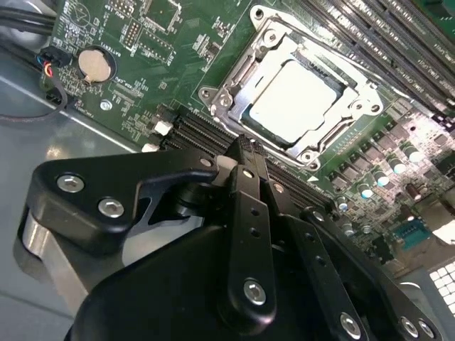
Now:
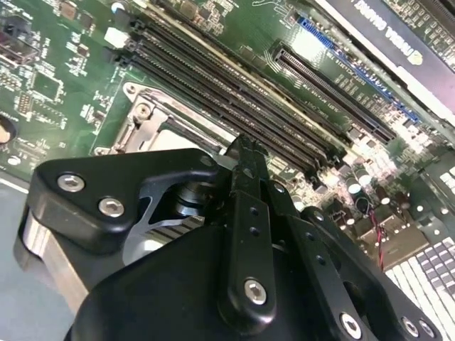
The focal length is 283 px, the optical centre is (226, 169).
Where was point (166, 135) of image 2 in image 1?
[291, 68]
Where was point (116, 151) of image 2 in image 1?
[228, 90]
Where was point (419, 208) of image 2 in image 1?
out of view
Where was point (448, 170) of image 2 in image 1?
out of view
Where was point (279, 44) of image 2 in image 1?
out of view
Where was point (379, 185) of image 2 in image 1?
out of view
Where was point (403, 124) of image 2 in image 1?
out of view
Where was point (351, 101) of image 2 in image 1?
out of view
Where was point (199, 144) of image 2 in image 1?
[324, 81]
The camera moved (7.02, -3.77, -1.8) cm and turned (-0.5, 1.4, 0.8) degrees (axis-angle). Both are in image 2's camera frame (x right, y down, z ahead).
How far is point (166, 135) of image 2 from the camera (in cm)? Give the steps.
Same point in image 1: (291, 68)
Lens distortion: small
Without the rotation = (291, 68) rotated by (0.5, -1.4, -0.8) degrees = (283, 65)
Disparity in x = 283 - 166 = 117 px
Pixels from centre = 283 - 226 = 57 px
Depth = (focal length * move right - pixels from centre * move ahead) / disparity = (283 * 7.02 - 57 * (-1.8)) / 117 = (1986.66 - (-102.6)) / 117 = 2089.26 / 117 = 17.9 cm
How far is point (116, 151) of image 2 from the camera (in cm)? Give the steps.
Same point in image 1: (228, 90)
Lens distortion: small
Without the rotation = (228, 90) rotated by (0.5, -1.4, -0.8) degrees = (220, 87)
Disparity in x = 220 - 116 = 104 px
Pixels from centre = 220 - 226 = -6 px
Depth = (focal length * move right - pixels from centre * move ahead) / disparity = (283 * 7.02 - (-6) * (-1.8)) / 104 = (1986.66 - 10.8) / 104 = 1975.86 / 104 = 19.0 cm
